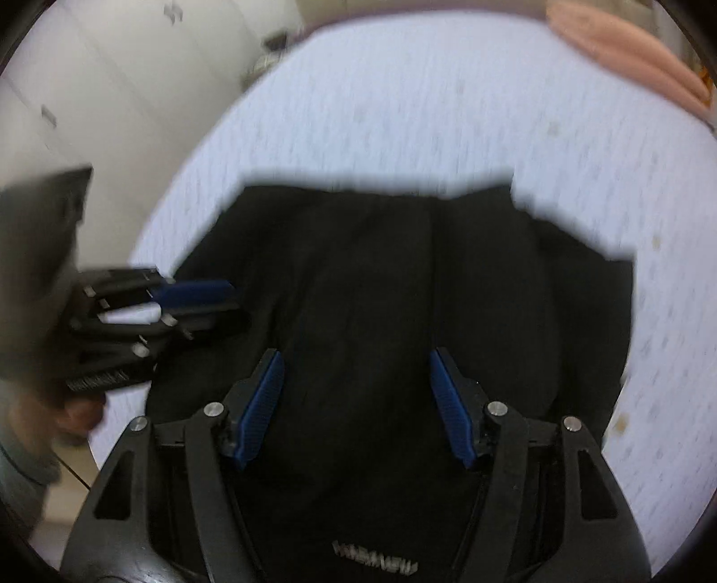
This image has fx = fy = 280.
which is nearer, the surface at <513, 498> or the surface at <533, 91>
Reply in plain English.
Comparing the surface at <513, 498> and the surface at <533, 91>, the smaller distance from the camera belongs to the surface at <513, 498>.
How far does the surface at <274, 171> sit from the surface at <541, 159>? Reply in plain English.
The 3D distance between the surface at <541, 159> and the surface at <274, 171> comes to 41.5 cm.
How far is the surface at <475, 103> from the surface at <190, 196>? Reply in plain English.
Going straight from the surface at <475, 103> to the surface at <190, 196> covers 58.8 cm.
